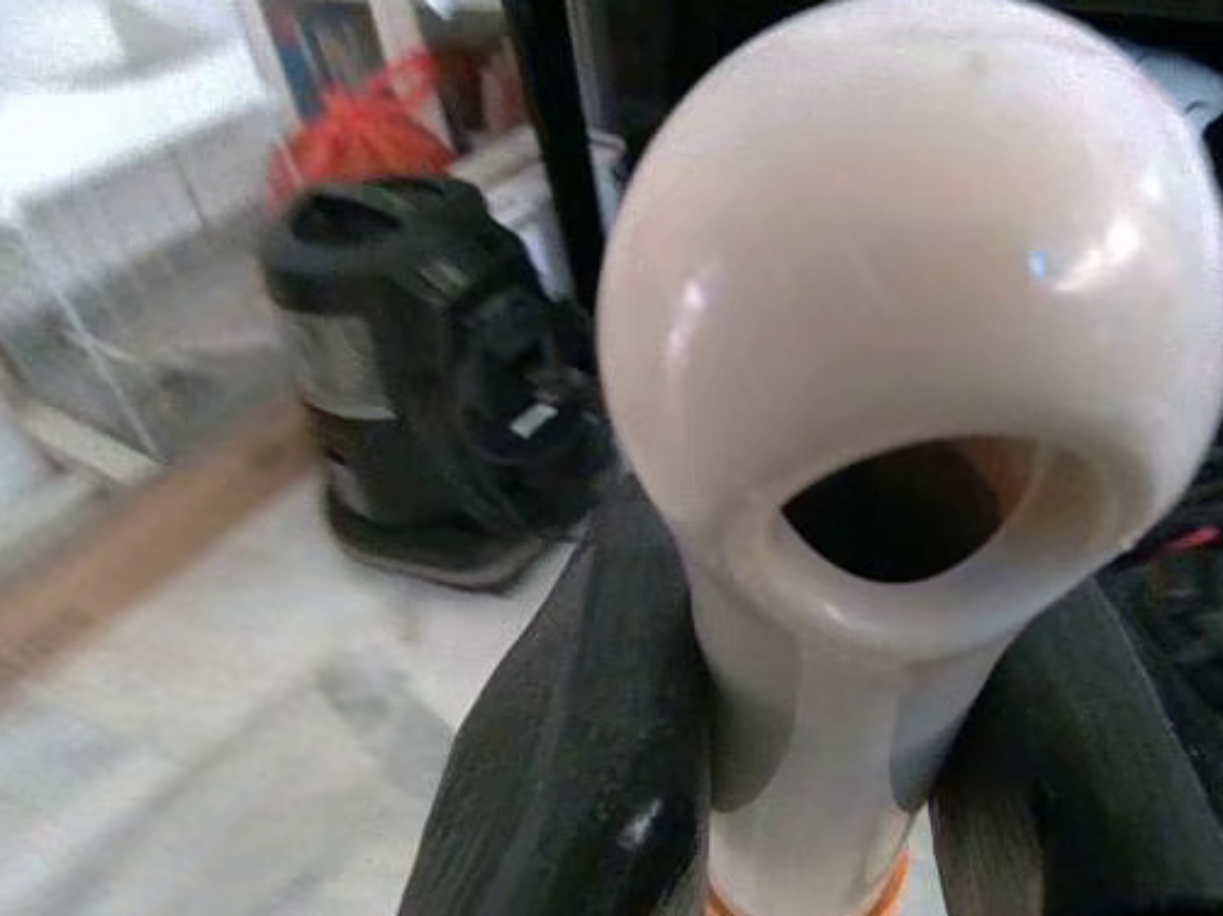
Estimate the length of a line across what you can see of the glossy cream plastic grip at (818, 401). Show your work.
Physical size ≈ 3.4 cm
Edges: (609, 246), (1069, 588)
Apparent size = √((1069 - 609)² + (588 - 246)²) = 573 px
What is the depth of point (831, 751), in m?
0.07
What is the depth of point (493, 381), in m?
0.92
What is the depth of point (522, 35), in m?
1.01
